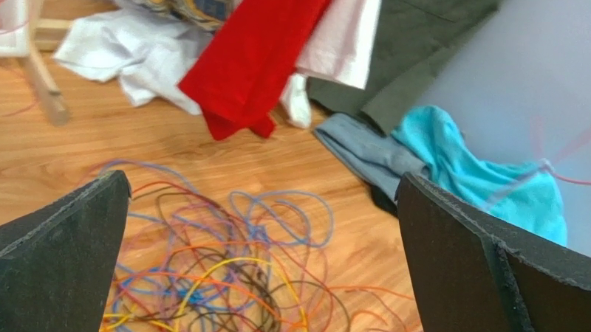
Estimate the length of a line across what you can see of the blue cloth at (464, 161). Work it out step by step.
Physical size ≈ 27.4 cm
Opposite edges: (399, 124), (564, 219)
Size in the image = √((564 - 399)² + (219 - 124)²) = 190 px
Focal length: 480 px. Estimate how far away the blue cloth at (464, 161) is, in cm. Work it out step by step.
Distance from the camera = focal length · physical size / size in the image = 480 · 27.4 / 190 = 69.2 cm
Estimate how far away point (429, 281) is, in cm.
12.1
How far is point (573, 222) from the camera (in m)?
0.719
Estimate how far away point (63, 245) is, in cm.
10.2
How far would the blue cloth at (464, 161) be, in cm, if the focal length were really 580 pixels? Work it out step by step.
Distance from the camera = focal length · physical size / size in the image = 580 · 27.4 / 190 = 83.6 cm
